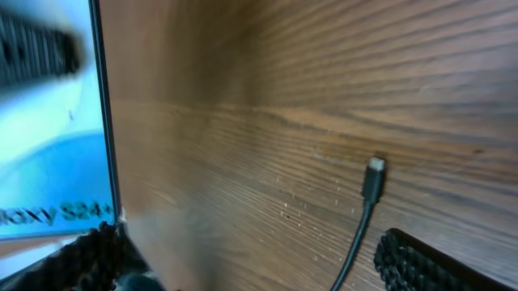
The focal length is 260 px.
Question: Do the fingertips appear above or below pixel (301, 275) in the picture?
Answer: above

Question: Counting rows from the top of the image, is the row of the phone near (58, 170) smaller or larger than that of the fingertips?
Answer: smaller

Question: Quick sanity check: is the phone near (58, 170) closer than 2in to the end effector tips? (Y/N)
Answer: N

